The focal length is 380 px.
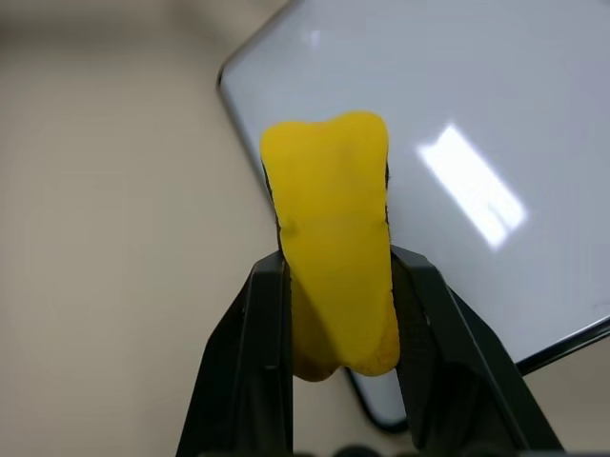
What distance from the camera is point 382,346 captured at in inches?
3.27

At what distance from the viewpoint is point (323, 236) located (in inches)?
3.51

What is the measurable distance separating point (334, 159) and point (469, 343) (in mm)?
51

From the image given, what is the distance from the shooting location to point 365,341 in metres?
0.083

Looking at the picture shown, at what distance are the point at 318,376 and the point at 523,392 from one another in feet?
0.141

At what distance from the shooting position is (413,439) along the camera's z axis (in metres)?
0.076

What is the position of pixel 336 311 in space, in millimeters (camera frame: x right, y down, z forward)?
(8, 19, 85)

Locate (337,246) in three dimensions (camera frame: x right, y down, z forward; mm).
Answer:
(9, 4, 88)

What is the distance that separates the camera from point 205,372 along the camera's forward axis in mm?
64

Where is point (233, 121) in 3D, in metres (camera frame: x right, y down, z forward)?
(-0.046, -0.074, 0.260)

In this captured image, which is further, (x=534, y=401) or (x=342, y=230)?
(x=342, y=230)

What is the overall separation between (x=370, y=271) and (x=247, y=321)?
0.032m

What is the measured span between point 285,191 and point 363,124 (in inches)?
1.05

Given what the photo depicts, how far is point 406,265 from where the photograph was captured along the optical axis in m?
0.083

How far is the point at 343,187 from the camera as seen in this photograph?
0.299 feet

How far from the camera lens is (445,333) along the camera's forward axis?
0.066 meters

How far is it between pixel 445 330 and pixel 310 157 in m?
0.051

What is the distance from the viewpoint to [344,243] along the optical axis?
3.48 inches

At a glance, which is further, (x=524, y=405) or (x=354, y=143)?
(x=354, y=143)

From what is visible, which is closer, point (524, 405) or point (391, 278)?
point (524, 405)

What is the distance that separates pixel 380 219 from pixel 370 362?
3.3 centimetres

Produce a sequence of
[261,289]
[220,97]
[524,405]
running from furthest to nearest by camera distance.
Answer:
[220,97]
[261,289]
[524,405]

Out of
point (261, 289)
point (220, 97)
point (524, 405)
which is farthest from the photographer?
point (220, 97)
